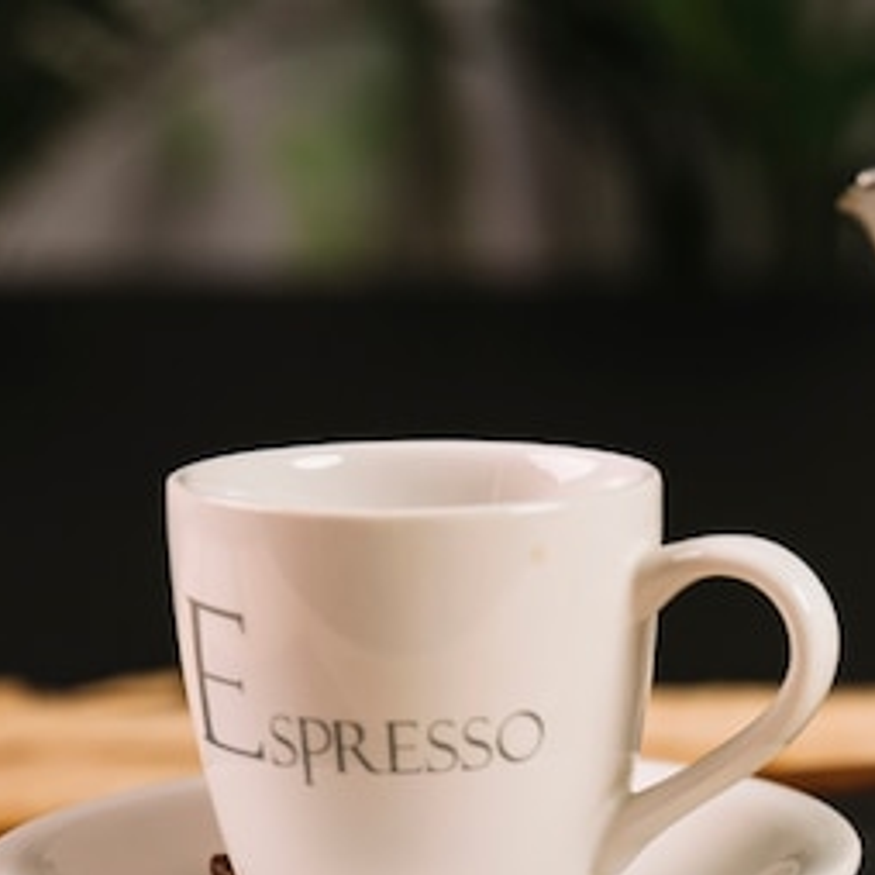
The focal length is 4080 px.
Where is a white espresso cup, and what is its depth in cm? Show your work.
Pixel: (449, 676)
Edges: (187, 683), (835, 670)
Span in the image = √((835 − 187)² + (683 − 670)²) = 648 px
Actual span ≈ 8.7 cm
Depth = focal length × actual span / span in the image = 4080 × 8.7 / 648 = 54.8 cm
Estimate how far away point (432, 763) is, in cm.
54.2
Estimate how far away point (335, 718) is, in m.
0.54
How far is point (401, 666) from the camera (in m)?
0.54
